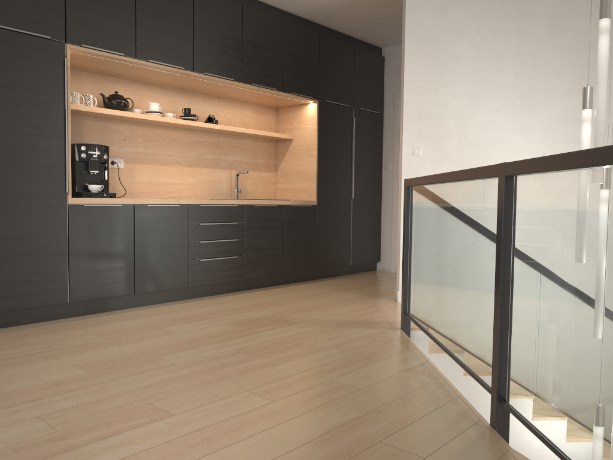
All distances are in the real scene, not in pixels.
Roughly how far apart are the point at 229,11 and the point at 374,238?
3.08m

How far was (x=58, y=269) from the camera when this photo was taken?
3640 millimetres

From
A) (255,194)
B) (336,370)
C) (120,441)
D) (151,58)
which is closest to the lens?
(120,441)

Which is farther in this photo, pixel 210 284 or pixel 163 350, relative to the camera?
pixel 210 284

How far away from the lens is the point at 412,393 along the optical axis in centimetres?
236

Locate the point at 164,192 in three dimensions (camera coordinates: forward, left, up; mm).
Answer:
(4914, 1311, 346)

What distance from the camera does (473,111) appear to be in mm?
4445

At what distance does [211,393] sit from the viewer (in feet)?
7.65

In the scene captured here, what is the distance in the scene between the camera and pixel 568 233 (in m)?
1.55

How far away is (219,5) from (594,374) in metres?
4.17

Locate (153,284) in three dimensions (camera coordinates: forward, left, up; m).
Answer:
(4.19, 1.21, -0.43)

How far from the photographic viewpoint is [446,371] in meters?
3.61

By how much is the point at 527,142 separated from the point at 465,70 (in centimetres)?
80

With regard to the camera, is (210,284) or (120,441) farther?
(210,284)

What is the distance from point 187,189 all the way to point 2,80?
1999 mm

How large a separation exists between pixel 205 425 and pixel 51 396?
0.76 meters

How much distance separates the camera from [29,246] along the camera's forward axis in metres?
3.49

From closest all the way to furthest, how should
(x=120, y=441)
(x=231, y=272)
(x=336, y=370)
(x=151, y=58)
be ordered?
(x=120, y=441), (x=336, y=370), (x=151, y=58), (x=231, y=272)

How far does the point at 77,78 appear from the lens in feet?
14.0

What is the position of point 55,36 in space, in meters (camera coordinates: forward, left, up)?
(3.55, 1.68, 1.29)

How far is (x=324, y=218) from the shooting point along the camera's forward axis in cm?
571

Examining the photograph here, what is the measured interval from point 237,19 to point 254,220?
1.80 meters
